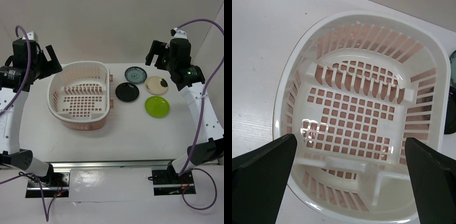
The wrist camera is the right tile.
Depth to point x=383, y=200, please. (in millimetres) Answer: 420
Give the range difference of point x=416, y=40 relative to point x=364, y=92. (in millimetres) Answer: -90
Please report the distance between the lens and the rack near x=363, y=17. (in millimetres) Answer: 403
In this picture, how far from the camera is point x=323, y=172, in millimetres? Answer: 496
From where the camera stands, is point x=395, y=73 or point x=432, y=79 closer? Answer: point x=432, y=79
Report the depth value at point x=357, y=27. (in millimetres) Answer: 433
